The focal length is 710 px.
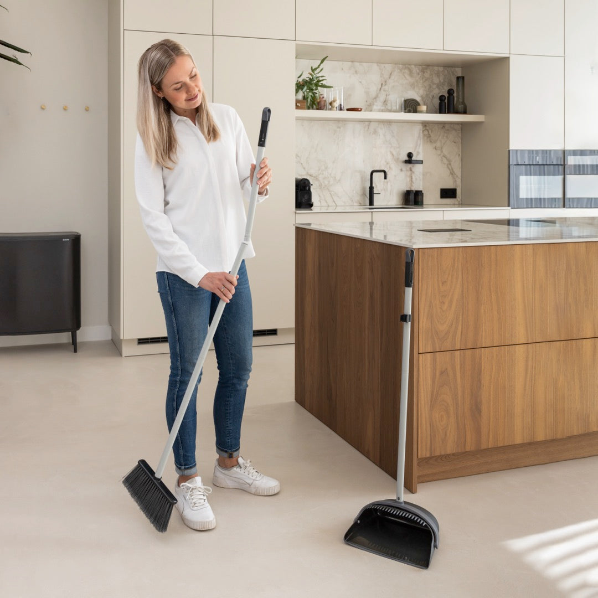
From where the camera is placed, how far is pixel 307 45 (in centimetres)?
454

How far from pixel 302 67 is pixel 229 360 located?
131 inches

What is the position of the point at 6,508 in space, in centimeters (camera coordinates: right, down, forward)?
(-92, 66, 224)

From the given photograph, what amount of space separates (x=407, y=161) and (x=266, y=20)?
1598mm

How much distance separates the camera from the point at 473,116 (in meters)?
5.23

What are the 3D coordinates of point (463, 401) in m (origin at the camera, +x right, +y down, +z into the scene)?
(0.55, 0.34, 2.38)

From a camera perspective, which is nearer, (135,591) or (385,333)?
(135,591)

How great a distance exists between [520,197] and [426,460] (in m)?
3.21

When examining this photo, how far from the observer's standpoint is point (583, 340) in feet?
8.39

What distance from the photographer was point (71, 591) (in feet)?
5.82

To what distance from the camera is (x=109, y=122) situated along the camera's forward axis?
4.60m

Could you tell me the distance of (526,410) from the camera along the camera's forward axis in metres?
2.49

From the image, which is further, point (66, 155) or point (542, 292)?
point (66, 155)

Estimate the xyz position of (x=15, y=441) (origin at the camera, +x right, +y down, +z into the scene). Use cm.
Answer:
(-114, 57, 285)

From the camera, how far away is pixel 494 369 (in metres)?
2.43

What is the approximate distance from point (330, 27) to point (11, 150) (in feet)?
7.11

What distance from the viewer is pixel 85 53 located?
4598 millimetres

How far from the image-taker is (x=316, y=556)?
1.94 meters

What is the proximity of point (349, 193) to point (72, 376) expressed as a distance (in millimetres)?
2472

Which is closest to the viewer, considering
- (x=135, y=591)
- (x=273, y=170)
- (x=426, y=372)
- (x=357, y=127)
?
(x=135, y=591)

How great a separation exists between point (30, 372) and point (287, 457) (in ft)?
6.39

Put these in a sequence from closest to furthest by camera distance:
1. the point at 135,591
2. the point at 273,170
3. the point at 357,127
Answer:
1. the point at 135,591
2. the point at 273,170
3. the point at 357,127
